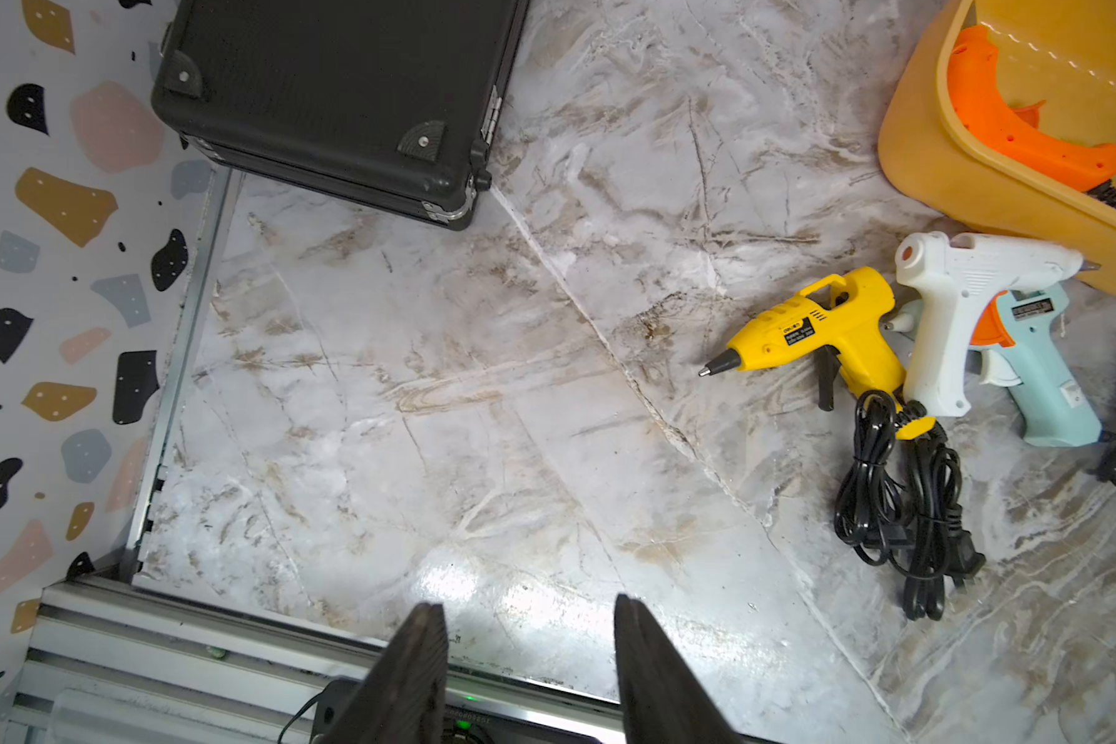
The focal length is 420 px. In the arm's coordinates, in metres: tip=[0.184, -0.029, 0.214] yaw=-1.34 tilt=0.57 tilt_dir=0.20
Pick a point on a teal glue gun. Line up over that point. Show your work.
Teal glue gun: at (1025, 366)
Where the gripper would land: (527, 490)
Error right in the image ≈ 0.326 m
Error up in the image ≈ 0.077 m
Image right, in the arm's axes = (cos(yaw), sin(yaw)) = (cos(-1.34), sin(-1.34)) = (0.229, -0.973)
Image up, in the arm's axes = (-sin(yaw), cos(yaw)) = (0.973, 0.229)
Move = error right × image right + error up × image up = 0.326 × (0.229, -0.973) + 0.077 × (0.973, 0.229) = (0.150, -0.300) m
Target = tip + move = (0.184, -0.029) + (0.150, -0.300) = (0.334, -0.329) m
Distance to move = √(0.150² + (-0.300)²) = 0.335 m
Already lined up (within 0.02 m)? 0.335 ≥ 0.02, so no
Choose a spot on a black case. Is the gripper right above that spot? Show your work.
Black case: at (341, 96)
Where the gripper would land: (527, 490)
Error right in the image ≈ -0.115 m
Error up in the image ≈ 0.237 m
Image right, in the arm's axes = (cos(yaw), sin(yaw)) = (cos(-1.34), sin(-1.34)) = (0.229, -0.973)
Image up, in the arm's axes = (-sin(yaw), cos(yaw)) = (0.973, 0.229)
Move = error right × image right + error up × image up = -0.115 × (0.229, -0.973) + 0.237 × (0.973, 0.229) = (0.204, 0.166) m
Target = tip + move = (0.184, -0.029) + (0.204, 0.166) = (0.388, 0.137) m
Distance to move = √(0.204² + 0.166²) = 0.263 m
Lined up (within 0.02 m)? 0.263 ≥ 0.02, so no
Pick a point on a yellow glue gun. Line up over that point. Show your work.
Yellow glue gun: at (800, 328)
Where the gripper would land: (527, 490)
Error right in the image ≈ 0.180 m
Error up in the image ≈ 0.102 m
Image right, in the arm's axes = (cos(yaw), sin(yaw)) = (cos(-1.34), sin(-1.34)) = (0.229, -0.973)
Image up, in the arm's axes = (-sin(yaw), cos(yaw)) = (0.973, 0.229)
Move = error right × image right + error up × image up = 0.180 × (0.229, -0.973) + 0.102 × (0.973, 0.229) = (0.140, -0.152) m
Target = tip + move = (0.184, -0.029) + (0.140, -0.152) = (0.324, -0.181) m
Distance to move = √(0.140² + (-0.152)²) = 0.207 m
Already lined up (within 0.02 m)? 0.207 ≥ 0.02, so no
